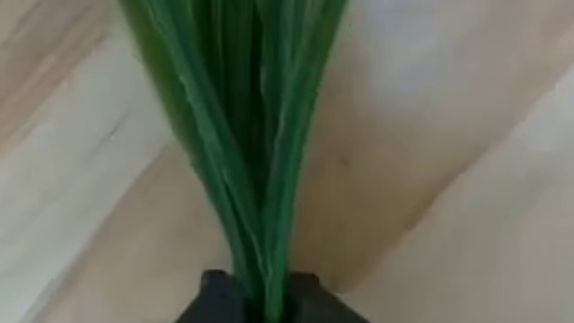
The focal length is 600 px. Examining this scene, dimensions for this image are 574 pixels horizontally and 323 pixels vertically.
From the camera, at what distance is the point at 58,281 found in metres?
0.11

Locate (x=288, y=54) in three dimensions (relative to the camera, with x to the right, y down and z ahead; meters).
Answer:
(0.000, -0.017, 0.096)

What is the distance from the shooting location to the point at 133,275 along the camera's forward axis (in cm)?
10.6

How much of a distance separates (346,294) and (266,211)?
24 millimetres

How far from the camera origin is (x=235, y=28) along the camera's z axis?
0.314 feet

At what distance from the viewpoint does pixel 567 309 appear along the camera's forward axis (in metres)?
0.11

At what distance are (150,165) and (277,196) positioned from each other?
24 millimetres

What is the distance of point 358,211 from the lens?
0.11 meters

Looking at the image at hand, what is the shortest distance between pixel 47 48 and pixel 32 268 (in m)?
0.04

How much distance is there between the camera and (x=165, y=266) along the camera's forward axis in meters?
0.11

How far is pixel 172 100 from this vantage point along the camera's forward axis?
3.77 inches

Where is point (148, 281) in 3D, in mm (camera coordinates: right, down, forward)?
(-26, 22, 107)

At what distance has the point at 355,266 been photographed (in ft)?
0.35

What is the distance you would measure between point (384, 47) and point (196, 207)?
0.136 feet

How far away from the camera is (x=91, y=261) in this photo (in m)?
0.11

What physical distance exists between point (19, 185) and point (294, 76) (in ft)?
0.17

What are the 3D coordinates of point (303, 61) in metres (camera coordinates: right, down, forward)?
(0.002, -0.015, 0.095)
